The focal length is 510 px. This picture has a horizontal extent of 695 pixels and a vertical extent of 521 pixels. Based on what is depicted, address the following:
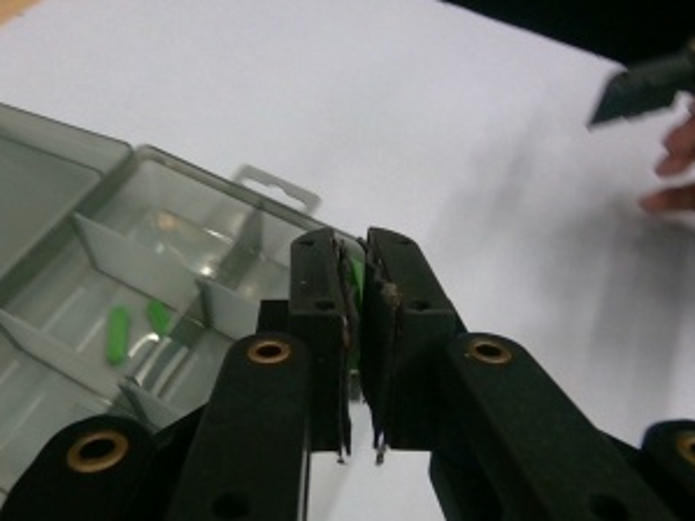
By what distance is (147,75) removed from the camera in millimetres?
315

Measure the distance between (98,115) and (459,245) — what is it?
0.736ft

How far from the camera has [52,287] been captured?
22.1 centimetres

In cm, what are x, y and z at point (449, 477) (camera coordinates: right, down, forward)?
(1.5, 3.2, 7.6)

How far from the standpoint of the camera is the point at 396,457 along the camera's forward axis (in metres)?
0.212

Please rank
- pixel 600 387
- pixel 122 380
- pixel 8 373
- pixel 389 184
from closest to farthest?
pixel 122 380
pixel 8 373
pixel 600 387
pixel 389 184

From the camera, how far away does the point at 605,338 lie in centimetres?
26.3

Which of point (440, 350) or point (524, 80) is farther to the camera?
point (524, 80)

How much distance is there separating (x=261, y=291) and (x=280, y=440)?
0.190m

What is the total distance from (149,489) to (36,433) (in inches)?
6.78

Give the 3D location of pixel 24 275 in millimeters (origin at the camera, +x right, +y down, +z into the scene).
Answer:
(-131, 6, 194)

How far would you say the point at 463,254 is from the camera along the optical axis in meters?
0.277

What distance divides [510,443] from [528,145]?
310 millimetres

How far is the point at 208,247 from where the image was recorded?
25.0 centimetres

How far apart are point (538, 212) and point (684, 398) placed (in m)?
0.116

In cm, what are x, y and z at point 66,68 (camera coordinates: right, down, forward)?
(-18.1, -12.3, 30.7)

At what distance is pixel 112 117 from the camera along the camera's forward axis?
0.290 m

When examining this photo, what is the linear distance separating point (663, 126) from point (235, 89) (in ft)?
0.971

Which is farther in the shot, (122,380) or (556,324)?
(556,324)

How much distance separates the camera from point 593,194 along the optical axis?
0.319 metres

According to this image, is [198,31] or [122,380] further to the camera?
[198,31]

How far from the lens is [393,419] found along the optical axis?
3.22 inches

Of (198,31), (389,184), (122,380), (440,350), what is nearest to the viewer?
(440,350)
